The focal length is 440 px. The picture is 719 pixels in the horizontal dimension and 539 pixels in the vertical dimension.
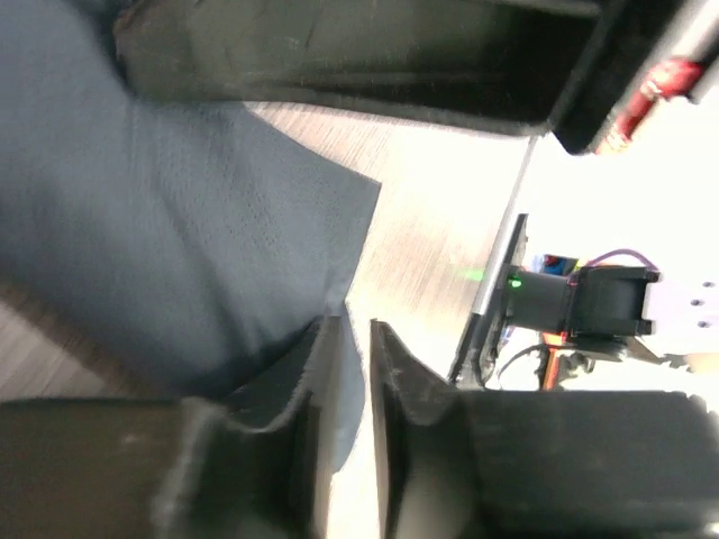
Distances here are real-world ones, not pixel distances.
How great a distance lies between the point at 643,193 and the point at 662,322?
1.266 feet

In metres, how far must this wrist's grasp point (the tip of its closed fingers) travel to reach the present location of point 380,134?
0.083

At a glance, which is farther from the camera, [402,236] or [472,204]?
[472,204]

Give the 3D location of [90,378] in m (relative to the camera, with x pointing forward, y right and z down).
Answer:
(0.090, -0.056, 0.022)

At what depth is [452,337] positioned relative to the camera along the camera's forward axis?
0.350 meters

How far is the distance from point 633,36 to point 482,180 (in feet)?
0.924

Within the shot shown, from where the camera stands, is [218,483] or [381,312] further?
[381,312]

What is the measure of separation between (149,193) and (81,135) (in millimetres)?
18

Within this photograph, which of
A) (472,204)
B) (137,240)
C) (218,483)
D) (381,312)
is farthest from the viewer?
(472,204)

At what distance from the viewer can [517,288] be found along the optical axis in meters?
0.456

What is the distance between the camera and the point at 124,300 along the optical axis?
9.4cm

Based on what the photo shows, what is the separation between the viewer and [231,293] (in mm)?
122

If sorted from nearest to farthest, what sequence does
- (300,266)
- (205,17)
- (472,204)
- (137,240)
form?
1. (205,17)
2. (137,240)
3. (300,266)
4. (472,204)

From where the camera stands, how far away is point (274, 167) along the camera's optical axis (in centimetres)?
12.8

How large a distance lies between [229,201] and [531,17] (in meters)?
0.079

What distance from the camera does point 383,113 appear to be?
0.084 metres

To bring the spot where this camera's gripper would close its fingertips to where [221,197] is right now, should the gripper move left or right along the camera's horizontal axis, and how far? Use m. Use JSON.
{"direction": "left", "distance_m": 0.032}

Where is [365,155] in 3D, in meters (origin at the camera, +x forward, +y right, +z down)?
(0.174, 0.002, -0.046)

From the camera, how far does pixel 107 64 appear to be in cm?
8.1

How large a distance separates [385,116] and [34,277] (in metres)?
0.070

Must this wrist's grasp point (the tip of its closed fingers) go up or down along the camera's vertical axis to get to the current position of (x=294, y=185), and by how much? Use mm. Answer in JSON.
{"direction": "up", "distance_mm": 45}

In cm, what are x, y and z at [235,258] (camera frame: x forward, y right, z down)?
(12.0, -3.4, -0.4)

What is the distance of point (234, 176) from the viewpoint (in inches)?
4.51

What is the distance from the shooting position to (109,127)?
84 mm

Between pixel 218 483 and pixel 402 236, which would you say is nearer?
pixel 218 483

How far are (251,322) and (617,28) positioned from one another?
0.110m

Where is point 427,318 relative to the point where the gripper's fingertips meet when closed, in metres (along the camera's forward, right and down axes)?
(0.134, 0.046, 0.012)
